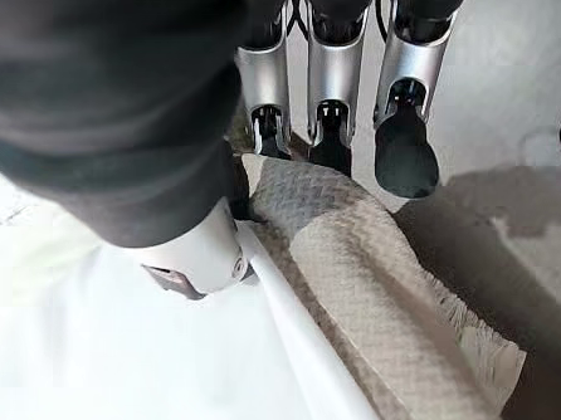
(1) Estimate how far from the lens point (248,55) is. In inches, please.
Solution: 5.2
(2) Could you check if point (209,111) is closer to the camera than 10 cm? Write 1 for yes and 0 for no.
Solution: 1
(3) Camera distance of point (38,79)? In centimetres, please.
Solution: 5.7
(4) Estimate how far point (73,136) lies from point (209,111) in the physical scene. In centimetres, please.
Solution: 2.4
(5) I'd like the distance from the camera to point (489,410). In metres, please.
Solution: 0.092
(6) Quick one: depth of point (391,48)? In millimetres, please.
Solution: 126
